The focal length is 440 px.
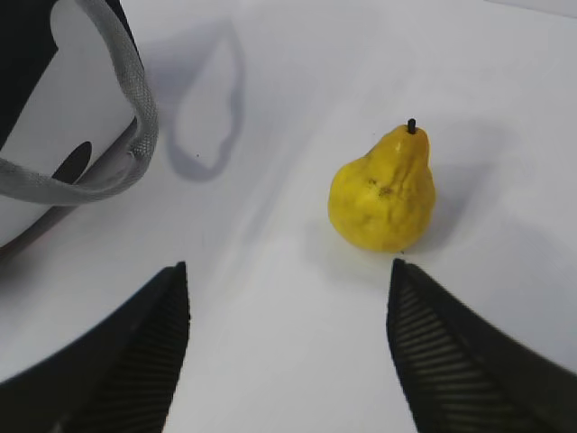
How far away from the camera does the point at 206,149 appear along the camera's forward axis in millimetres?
395

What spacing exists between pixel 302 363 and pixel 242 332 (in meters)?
0.046

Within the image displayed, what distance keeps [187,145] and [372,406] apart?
0.260 m

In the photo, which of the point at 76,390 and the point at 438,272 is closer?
the point at 76,390

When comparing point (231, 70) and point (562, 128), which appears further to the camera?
point (231, 70)

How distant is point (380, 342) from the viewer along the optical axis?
11.31 inches

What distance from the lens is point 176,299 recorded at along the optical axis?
0.108m

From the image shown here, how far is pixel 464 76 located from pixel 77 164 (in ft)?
1.121

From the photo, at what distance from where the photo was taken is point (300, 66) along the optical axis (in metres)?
0.451

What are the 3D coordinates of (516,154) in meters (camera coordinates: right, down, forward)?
(0.180, -0.036, 0.356)

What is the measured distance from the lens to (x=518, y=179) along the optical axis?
1.127 feet

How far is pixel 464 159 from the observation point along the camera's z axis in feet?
1.184

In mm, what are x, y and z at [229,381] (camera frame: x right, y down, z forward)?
(-39, 117, 287)

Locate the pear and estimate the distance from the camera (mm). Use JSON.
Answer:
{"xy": [383, 194], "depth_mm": 272}

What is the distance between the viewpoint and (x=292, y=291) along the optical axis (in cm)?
31.4

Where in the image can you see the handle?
(143, 113)

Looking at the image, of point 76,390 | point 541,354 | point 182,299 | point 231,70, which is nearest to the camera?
point 76,390

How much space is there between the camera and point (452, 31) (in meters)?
0.445

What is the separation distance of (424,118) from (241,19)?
24.9 cm
